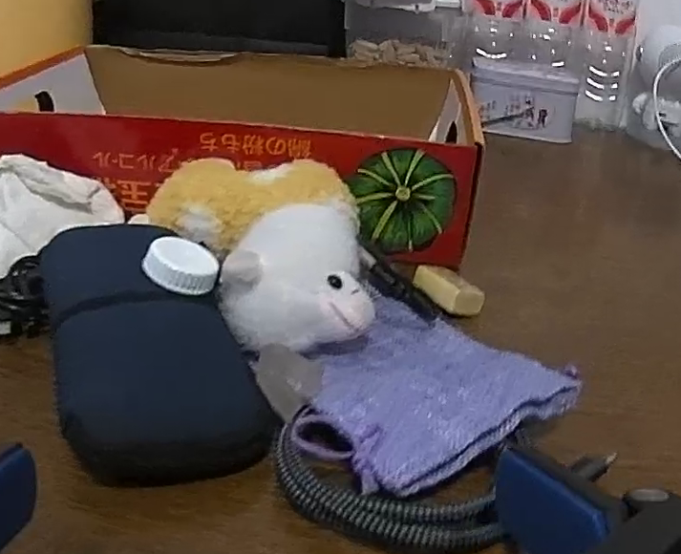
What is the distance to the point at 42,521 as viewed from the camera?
8.07 inches

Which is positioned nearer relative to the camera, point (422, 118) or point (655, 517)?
point (655, 517)

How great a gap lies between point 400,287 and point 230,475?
140 mm

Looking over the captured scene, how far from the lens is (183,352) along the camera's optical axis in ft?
0.816

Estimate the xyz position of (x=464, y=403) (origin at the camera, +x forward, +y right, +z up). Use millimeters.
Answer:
(244, 44, -44)

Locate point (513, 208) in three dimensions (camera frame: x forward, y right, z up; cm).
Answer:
(49.4, 12.3, 4.8)

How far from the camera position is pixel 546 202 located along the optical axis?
510 millimetres

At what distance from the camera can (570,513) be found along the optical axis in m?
0.104

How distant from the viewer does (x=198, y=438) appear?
0.731 ft

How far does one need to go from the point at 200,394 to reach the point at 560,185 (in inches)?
15.76

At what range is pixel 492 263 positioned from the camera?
0.408m

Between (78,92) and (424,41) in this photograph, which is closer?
(78,92)

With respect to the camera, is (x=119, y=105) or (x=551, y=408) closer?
(x=551, y=408)

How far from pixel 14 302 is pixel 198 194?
4.04 inches

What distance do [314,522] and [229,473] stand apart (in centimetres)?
3.6

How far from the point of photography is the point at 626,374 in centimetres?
31.1

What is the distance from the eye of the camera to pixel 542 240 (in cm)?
44.6

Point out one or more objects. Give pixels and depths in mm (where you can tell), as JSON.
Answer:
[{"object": "red cardboard box", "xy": [244, 132], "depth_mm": 367}, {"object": "plush hamster", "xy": [287, 243], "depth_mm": 292}, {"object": "white cloth", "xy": [14, 214], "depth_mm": 332}, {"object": "purple knit cloth", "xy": [439, 395], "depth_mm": 250}, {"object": "braided cable", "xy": [382, 515]}, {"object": "dark blue case", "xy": [143, 357], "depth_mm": 242}]
